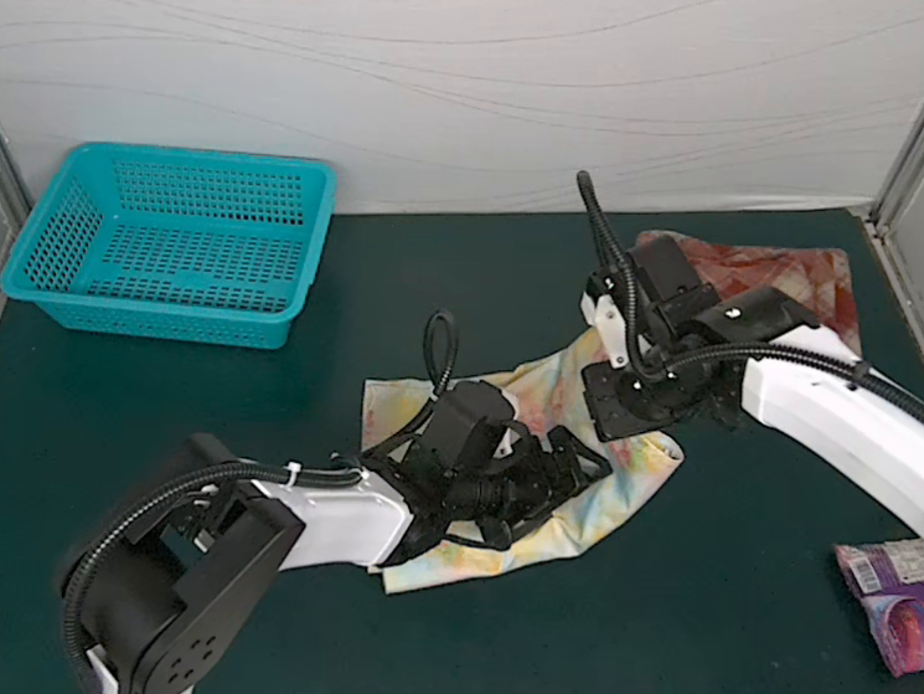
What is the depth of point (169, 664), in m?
0.480
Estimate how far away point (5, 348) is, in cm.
110.3
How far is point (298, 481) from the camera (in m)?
0.567
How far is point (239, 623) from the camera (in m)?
0.514
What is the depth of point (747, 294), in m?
0.642
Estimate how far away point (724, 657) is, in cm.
87.0
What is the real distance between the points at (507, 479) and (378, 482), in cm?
16.4
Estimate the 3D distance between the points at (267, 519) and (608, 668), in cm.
49.9
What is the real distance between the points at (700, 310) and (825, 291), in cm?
54.5
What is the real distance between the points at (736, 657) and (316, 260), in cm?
60.5
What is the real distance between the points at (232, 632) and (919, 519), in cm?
39.4
